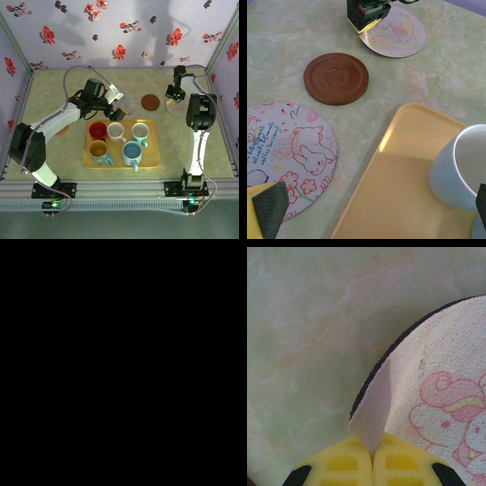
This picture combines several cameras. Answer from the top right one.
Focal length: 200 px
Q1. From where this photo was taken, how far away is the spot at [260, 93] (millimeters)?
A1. About 325 mm.

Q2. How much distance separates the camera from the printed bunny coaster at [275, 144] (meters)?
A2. About 0.283 m.

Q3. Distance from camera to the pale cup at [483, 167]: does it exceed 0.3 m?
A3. No.

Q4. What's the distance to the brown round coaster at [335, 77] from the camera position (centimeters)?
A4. About 34.0 cm.

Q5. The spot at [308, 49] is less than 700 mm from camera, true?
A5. Yes.

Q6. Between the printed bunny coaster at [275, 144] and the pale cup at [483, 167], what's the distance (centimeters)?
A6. About 27.8 cm.

